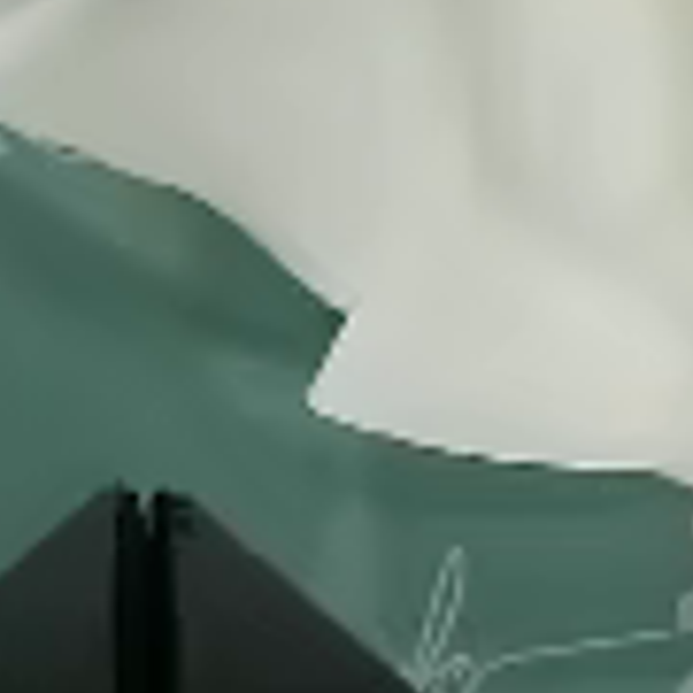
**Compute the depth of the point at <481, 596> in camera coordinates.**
That's 41.8 centimeters.

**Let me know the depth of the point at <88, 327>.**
Approximately 35.5 centimeters.

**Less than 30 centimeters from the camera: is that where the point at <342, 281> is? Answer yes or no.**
No

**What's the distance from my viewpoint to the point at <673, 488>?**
45.4 centimeters or so.

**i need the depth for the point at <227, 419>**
Estimated at 37.6 centimeters.

